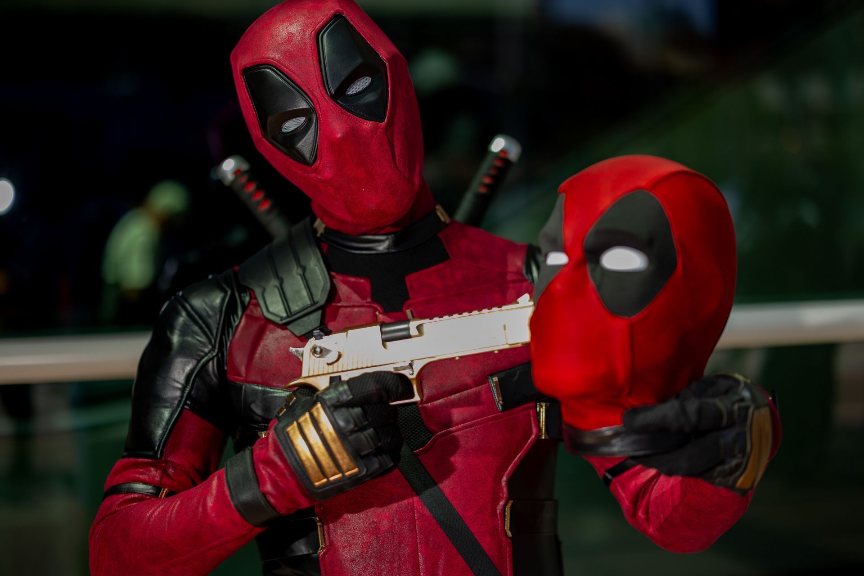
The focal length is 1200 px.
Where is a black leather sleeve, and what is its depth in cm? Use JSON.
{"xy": [186, 363], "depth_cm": 142.2}
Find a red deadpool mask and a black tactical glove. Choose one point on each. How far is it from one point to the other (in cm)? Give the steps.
Red deadpool mask: pixel (629, 286), depth ≈ 108.0 cm
Black tactical glove: pixel (713, 431), depth ≈ 112.0 cm
Offset across the image ≈ 16.0 cm
Depth offset = 112.0 - 108.0 = 4.0 cm
Straight-line distance = sqrt(offset across the image^2 + depth offset^2) = sqrt(16.0^2 + 4.0^2) = 16.5 cm
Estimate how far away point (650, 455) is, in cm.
112.3
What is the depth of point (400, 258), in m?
1.46
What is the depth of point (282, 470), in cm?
128.4
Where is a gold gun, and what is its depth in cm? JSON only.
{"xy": [412, 344], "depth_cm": 131.2}
